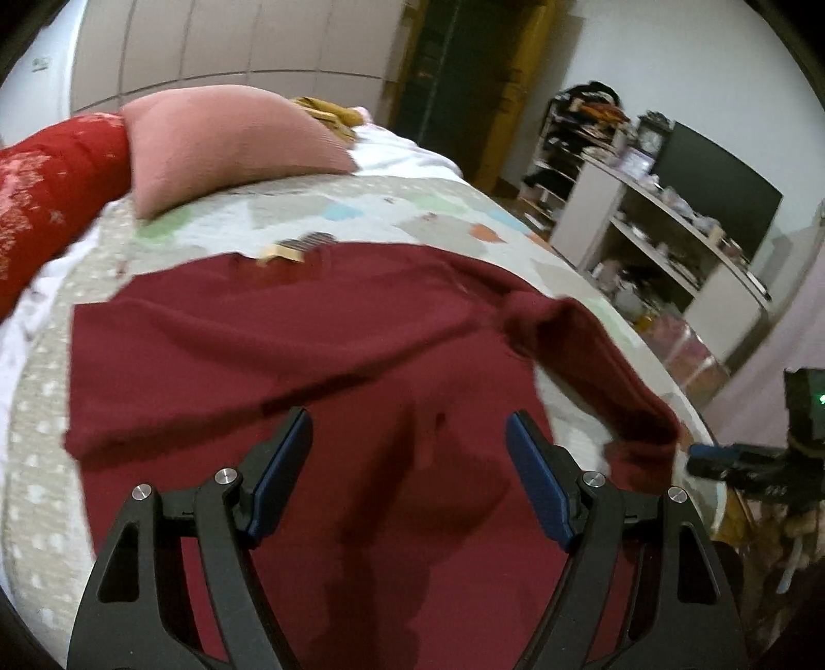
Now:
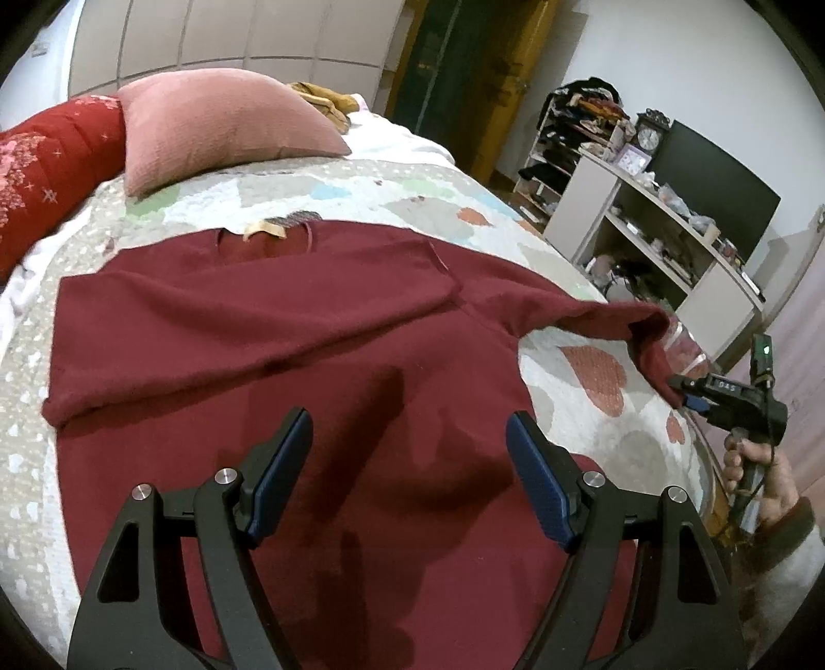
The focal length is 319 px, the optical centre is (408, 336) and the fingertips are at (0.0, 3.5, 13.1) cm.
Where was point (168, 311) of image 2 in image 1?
[186, 341]
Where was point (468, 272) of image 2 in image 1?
[486, 294]
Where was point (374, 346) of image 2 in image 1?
[394, 373]
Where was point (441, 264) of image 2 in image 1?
[458, 285]
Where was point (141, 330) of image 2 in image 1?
[160, 361]
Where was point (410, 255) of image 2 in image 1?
[427, 277]
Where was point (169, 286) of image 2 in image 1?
[185, 315]
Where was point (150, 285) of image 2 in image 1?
[165, 313]
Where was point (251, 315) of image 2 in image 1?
[270, 345]
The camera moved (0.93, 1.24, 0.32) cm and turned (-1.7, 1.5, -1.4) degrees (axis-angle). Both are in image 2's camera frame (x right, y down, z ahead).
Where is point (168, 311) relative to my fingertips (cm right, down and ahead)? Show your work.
Match in image 1: (186, 341)
Lens distortion: too large to triangulate
Estimated depth ≈ 18.5 cm
Right of the camera ≈ -17.6 cm
Down from the camera ≈ -1.9 cm
From the fingertips = (right, down, depth) − fingertips = (-17.6, -1.9, 18.5) − (0.0, 3.5, 13.1) = (-17.6, -5.4, 5.4) cm
Between the fingers? no
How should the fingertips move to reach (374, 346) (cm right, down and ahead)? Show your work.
Match in image 1: (394, 373)
Lens distortion: small
Corrected for the turn = (394, 373) rotated by (1.7, -1.5, 1.4) degrees = (385, 363)
Parallax in y = 363 − 346 = 17 px
Pixels from centre = 363 − 336 = 27 px
Depth = (focal length × move down − pixels from centre × move ahead) / parallax = (319 × 1.24 − 27 × 0.32) / 17 = (395.56 − 8.64) / 17 = 386.92 / 17 = 22.8 cm
Right of the camera = (x − centre x) × depth / focal length = (374 − 408) × 22.8 / 319 = -2.4 cm
Down from the camera = (y − centre y) × depth / focal length = (346 − 336) × 22.8 / 319 = 0.7 cm
From the fingertips = (right, down, depth) − fingertips = (-2.4, 0.7, 22.8) − (0.0, 3.5, 13.1) = (-2.4, -2.8, 9.7) cm
Between the fingers? no
